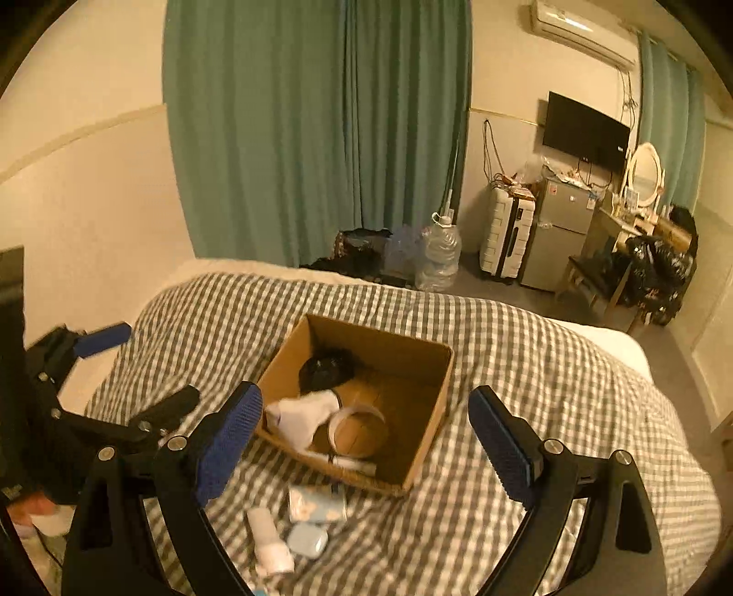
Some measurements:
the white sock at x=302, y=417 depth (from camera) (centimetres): 34.6
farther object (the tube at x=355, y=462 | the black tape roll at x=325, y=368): black tape roll
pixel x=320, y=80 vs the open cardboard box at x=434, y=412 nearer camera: open cardboard box at x=434, y=412
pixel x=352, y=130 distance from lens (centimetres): 184.8
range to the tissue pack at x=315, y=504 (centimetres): 28.7
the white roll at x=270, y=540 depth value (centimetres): 23.5
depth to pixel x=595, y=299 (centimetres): 157.8
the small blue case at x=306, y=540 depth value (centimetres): 25.4
